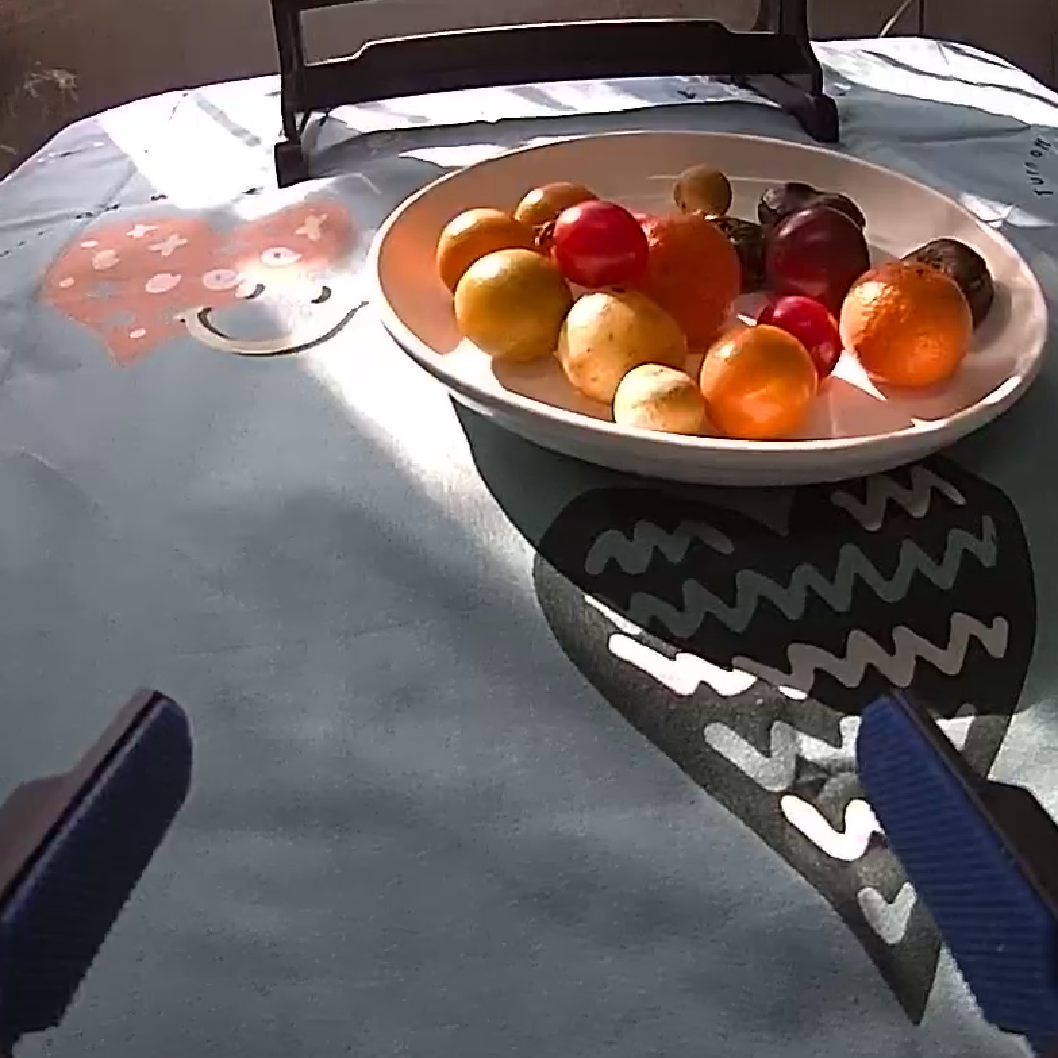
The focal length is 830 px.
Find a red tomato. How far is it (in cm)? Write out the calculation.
Position in the image: (599, 245)
Edges: (553, 244), (647, 244)
Span in the image = 647 − 553 = 94 px
True span ≈ 3.0 cm
Depth = focal length × true span ÷ span in the image = 830 × 3.0 ÷ 94 = 26.5 cm
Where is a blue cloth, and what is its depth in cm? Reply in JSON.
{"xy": [508, 934], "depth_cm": 14.7}
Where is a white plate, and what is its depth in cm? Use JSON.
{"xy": [643, 172], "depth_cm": 38.6}
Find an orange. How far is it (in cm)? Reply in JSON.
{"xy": [907, 318], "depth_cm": 24.1}
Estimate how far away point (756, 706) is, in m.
0.183
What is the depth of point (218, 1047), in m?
0.126
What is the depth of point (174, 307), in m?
0.337
